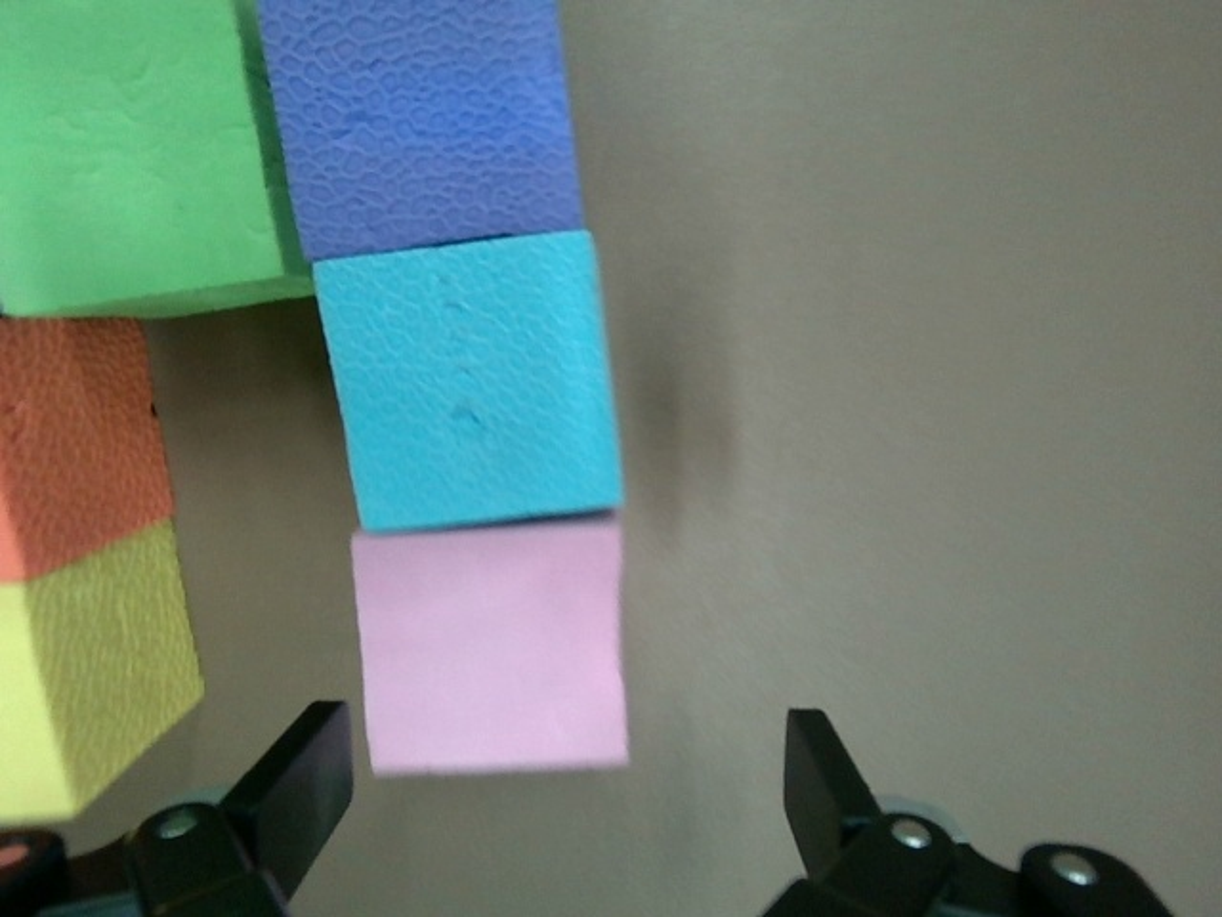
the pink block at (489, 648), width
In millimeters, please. 57 millimeters.
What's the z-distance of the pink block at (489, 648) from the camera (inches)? 6.3 inches.
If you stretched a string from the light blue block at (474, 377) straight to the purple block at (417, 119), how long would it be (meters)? 0.052 meters.
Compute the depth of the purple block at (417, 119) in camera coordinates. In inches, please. 5.8 inches.
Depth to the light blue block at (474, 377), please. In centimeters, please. 15.6 centimeters.
